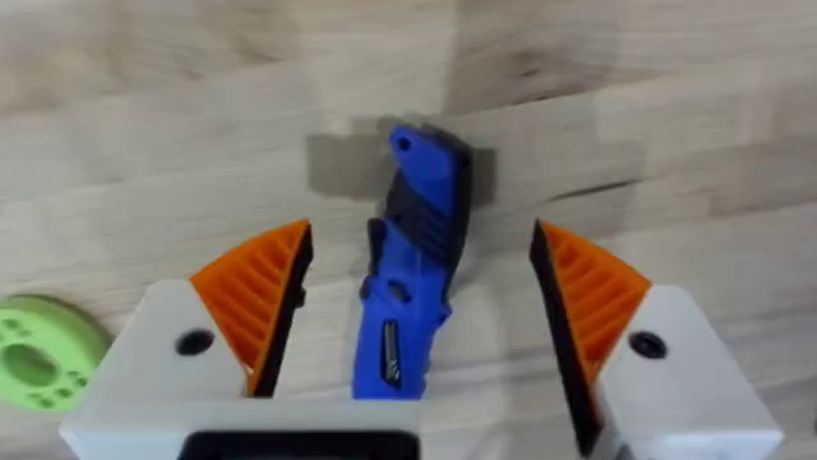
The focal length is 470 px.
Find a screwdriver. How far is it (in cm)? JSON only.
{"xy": [409, 318], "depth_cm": 26.1}
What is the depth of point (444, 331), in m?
0.317
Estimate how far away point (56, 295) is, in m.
0.301
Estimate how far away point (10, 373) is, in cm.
31.1
